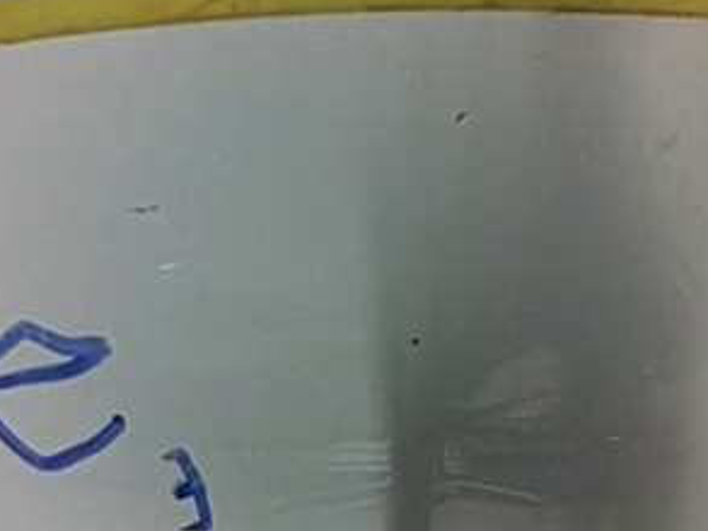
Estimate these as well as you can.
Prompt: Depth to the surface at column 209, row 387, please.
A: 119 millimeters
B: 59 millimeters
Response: A: 119 millimeters

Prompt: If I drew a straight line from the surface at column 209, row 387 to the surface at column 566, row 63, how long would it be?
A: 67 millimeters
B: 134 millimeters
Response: A: 67 millimeters

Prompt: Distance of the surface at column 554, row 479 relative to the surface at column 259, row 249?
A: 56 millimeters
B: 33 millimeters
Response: A: 56 millimeters

